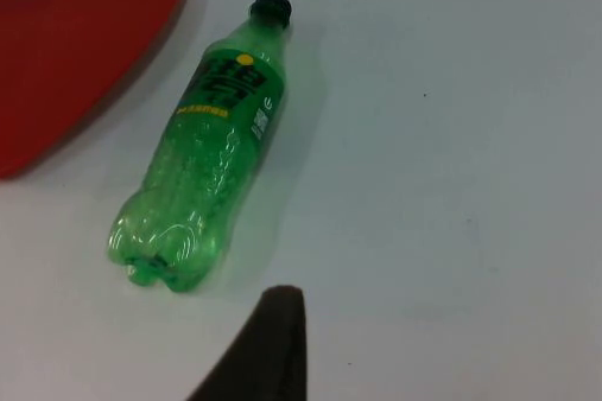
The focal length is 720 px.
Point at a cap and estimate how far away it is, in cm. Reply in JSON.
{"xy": [271, 4], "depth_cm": 54.5}
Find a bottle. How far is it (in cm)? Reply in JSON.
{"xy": [170, 231], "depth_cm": 40.5}
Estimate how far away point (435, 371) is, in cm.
39.4
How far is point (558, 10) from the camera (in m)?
0.59
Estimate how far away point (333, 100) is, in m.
0.53
